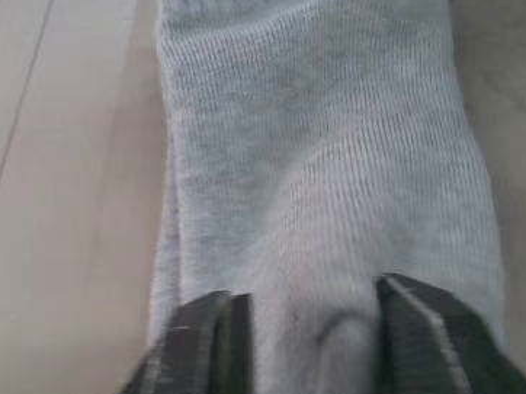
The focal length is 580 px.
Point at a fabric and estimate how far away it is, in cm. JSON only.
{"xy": [327, 170], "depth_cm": 12.1}
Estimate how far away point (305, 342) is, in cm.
9.3
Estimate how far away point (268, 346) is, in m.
0.097
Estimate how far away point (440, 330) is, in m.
0.072
